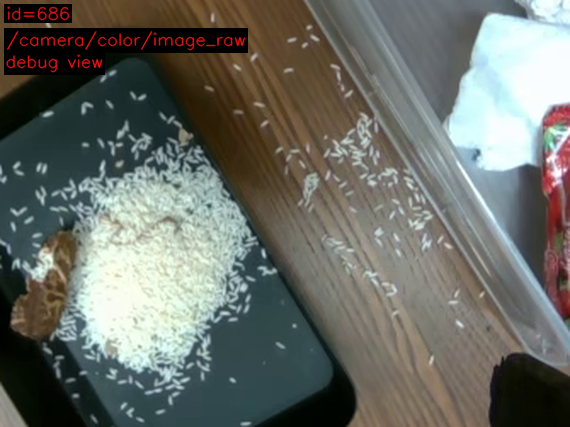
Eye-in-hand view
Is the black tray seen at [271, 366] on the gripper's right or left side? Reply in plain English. Pretty sure it's right.
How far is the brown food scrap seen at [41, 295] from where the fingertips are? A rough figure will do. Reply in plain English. The fingertips are 28 cm from the brown food scrap seen at [41, 295].
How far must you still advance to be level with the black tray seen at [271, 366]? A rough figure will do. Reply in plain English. That'd be 20 cm.
